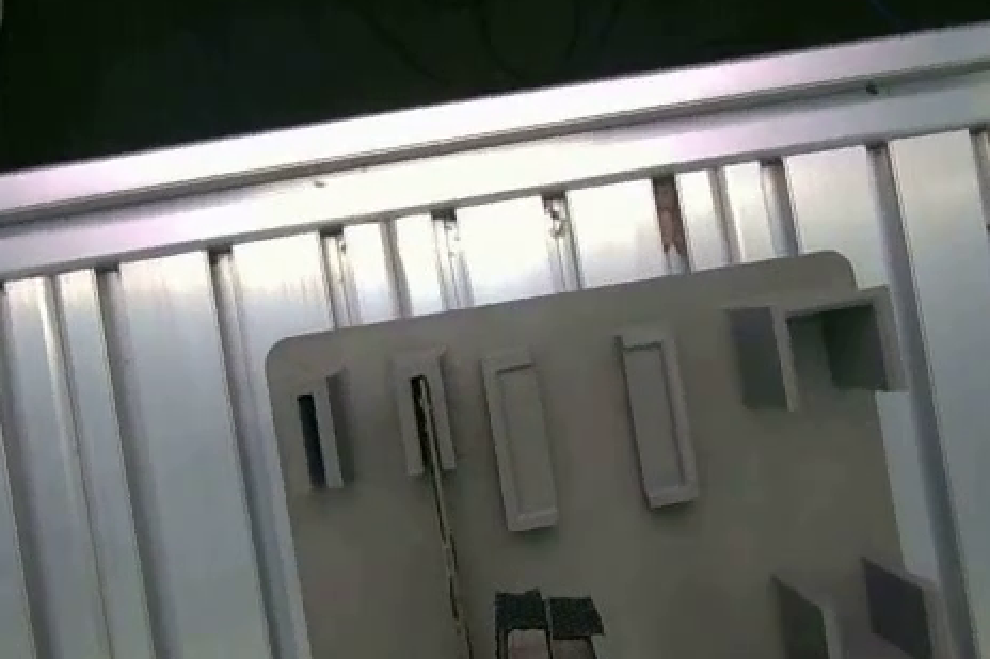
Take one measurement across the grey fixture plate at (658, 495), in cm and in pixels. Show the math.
Actual size ~ 20.6 cm
Edge pixels: (298, 554), (883, 462)
Size in the image = sqrt((883 - 298)**2 + (554 - 462)**2) = 592 px
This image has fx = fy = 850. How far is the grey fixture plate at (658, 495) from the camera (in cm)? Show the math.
Distance = focal length * actual size / size in the image = 850 * 20.6 / 592 = 29.6 cm
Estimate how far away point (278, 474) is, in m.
0.296
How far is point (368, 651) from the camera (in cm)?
28.6
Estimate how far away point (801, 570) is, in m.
0.292
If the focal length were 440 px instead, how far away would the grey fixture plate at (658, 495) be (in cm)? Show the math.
Distance = focal length * actual size / size in the image = 440 * 20.6 / 592 = 15.3 cm
